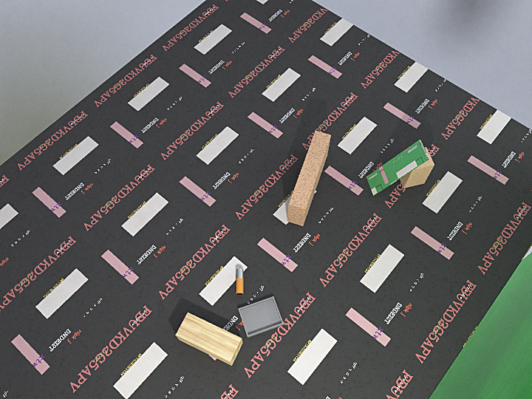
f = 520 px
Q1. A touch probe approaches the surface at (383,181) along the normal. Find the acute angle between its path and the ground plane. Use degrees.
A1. 40

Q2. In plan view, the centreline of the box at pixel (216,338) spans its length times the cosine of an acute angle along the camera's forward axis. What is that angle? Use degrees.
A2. 64

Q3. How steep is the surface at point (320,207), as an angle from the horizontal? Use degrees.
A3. 0

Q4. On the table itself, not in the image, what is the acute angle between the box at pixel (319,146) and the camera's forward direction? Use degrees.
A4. 20

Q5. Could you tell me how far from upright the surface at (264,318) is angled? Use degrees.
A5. 90

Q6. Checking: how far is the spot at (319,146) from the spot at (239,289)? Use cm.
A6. 33.4

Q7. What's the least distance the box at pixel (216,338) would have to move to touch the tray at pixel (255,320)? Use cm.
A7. 1.3

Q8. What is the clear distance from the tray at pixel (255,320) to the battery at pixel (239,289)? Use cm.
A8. 2.5

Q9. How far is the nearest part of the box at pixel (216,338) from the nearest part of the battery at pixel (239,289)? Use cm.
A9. 7.8

